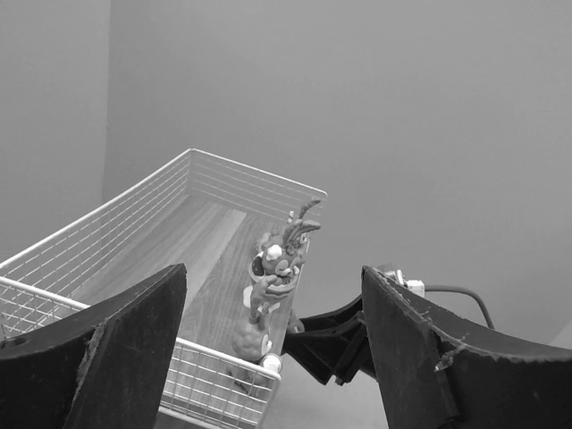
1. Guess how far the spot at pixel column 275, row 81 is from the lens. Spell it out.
Sixty-three centimetres.
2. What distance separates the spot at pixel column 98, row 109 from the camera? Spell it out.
Sixty-four centimetres.
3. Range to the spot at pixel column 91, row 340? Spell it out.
Eight centimetres.
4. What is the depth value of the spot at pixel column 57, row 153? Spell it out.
Fifty-six centimetres.
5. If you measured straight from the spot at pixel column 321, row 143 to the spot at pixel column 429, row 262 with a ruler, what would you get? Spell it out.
Thirty-nine centimetres.
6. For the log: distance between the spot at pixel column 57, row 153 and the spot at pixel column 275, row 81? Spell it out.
Thirty-nine centimetres.
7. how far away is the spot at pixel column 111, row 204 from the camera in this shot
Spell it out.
Thirty-two centimetres.
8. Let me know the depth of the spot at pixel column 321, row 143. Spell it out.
Sixty-nine centimetres.
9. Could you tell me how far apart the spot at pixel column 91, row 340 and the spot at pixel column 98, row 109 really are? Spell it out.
Sixty-nine centimetres.
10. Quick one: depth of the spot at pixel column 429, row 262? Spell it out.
Eighty-two centimetres.
